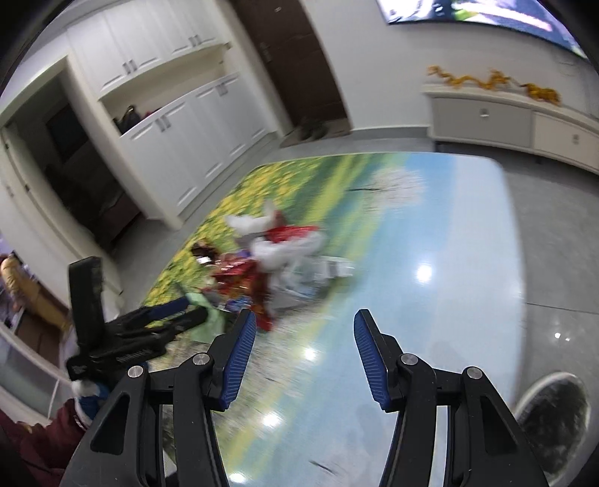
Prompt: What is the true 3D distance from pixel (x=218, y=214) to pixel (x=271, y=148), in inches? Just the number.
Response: 79

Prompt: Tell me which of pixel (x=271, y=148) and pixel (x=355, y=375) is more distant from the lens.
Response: pixel (x=271, y=148)

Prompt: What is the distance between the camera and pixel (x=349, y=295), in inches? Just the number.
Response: 9

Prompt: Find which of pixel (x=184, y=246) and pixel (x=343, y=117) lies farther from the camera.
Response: pixel (x=343, y=117)

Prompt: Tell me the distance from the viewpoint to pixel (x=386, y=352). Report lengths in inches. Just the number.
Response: 3

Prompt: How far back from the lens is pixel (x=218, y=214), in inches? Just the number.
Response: 19

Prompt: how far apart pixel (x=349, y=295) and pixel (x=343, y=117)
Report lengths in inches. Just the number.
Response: 91

